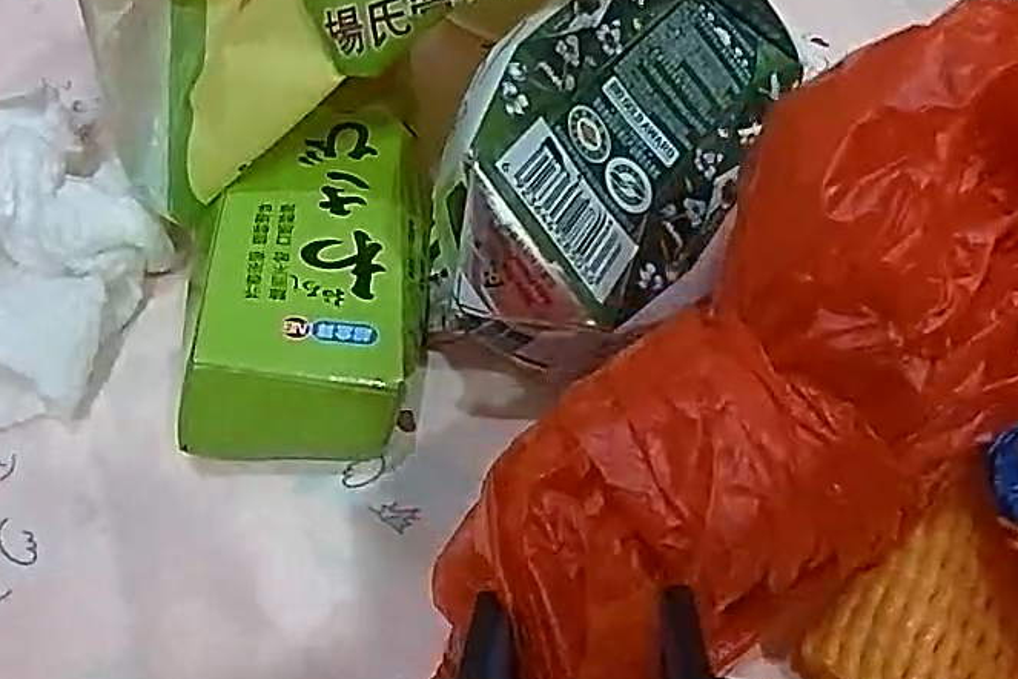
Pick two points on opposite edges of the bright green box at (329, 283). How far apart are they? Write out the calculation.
Actual size ≈ 4.3 cm
Edge pixels: (202, 278), (417, 287)
Apparent size = √((417 − 202)² + (287 − 278)²) = 215 px
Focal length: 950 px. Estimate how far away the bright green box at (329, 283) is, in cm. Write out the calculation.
Depth = focal length × actual size / apparent size = 950 × 4.3 / 215 = 19.0 cm
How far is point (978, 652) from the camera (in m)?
0.151
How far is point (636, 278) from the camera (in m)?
0.181
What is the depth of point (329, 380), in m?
0.166
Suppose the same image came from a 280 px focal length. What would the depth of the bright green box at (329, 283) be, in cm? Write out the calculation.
Depth = focal length × actual size / apparent size = 280 × 4.3 / 215 = 5.6 cm
